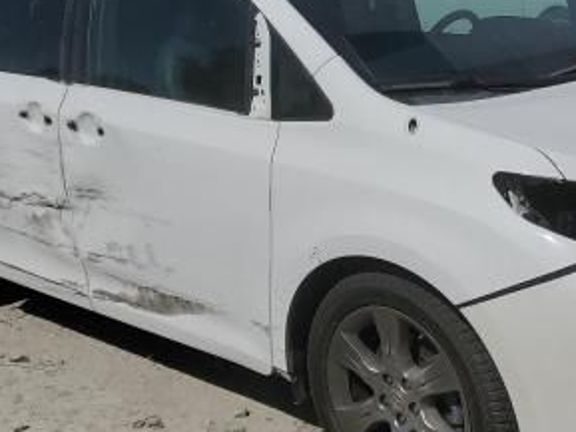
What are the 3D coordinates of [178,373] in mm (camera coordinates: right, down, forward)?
(-445, 646, 4309)

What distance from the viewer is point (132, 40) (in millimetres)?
3711

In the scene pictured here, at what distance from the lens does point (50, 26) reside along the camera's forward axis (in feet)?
13.4

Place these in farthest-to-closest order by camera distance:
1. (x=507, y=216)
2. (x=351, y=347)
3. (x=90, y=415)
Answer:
1. (x=90, y=415)
2. (x=351, y=347)
3. (x=507, y=216)

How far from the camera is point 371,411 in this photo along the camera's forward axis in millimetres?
3047

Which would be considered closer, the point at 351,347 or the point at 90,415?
the point at 351,347

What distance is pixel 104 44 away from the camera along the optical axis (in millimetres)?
3809

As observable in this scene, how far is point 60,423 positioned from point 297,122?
1.68 meters

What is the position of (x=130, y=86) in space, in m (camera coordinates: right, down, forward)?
(-0.54, -0.45, 3.67)

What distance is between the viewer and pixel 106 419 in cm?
401

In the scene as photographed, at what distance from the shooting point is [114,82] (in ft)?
12.3

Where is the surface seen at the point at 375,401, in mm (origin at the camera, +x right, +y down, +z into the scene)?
(256, 540, 3013)

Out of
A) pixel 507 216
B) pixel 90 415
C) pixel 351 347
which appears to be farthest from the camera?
pixel 90 415

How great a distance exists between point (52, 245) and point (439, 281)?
2.01 metres

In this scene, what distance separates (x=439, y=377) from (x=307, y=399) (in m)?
0.98

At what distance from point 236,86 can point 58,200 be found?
1069 millimetres

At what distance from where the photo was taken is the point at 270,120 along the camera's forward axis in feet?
10.4

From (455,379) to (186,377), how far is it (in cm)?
177

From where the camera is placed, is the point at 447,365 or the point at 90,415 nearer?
the point at 447,365

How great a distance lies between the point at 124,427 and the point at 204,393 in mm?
348

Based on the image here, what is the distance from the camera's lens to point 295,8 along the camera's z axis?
317 centimetres

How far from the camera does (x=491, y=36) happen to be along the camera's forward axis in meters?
3.38
